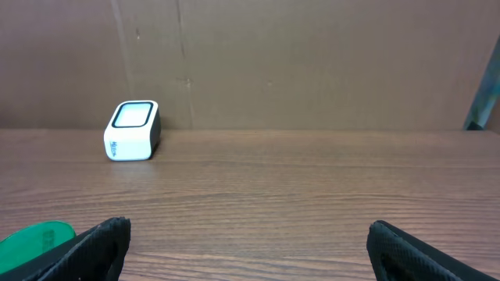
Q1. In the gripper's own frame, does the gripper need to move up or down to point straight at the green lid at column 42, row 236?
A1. Down.

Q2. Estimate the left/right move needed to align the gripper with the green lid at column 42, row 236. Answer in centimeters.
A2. Left: 18.5 cm.

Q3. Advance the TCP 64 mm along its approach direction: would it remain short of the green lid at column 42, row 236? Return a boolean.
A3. True

